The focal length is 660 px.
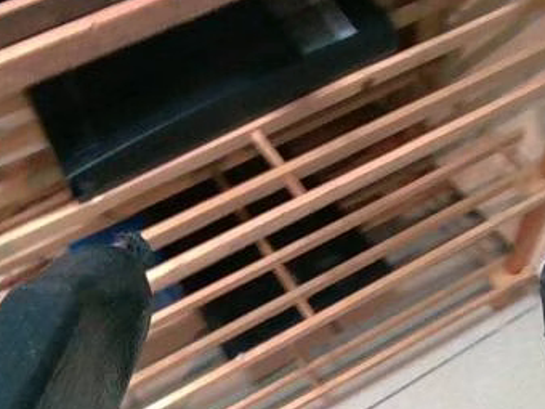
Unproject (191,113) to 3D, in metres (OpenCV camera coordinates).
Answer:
(-0.051, -0.058, 0.414)

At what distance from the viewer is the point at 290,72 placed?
43.1 cm

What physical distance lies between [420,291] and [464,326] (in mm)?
77

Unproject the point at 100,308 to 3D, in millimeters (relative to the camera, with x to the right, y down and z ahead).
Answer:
(-21, 13, 79)

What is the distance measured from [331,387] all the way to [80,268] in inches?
31.12

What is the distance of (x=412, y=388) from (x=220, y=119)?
55.9cm

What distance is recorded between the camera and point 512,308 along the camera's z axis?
893 mm

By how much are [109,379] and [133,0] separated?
0.689ft

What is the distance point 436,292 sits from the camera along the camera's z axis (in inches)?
35.16

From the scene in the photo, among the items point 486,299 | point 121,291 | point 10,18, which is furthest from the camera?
point 486,299

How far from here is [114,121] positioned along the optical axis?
0.42 m

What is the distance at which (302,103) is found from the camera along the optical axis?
446 mm

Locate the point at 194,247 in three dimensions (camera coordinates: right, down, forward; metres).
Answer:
(-0.056, 0.031, 0.474)

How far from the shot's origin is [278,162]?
440 mm

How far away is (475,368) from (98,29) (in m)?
0.74

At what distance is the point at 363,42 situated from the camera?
450 mm

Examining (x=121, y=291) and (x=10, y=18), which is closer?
(x=121, y=291)

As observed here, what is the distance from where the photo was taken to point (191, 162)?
427 millimetres

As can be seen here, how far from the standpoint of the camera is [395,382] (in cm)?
85.3

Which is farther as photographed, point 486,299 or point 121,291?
point 486,299

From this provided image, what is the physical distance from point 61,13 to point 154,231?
0.630 ft

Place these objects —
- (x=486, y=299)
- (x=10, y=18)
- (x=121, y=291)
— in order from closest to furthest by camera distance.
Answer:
(x=121, y=291)
(x=10, y=18)
(x=486, y=299)
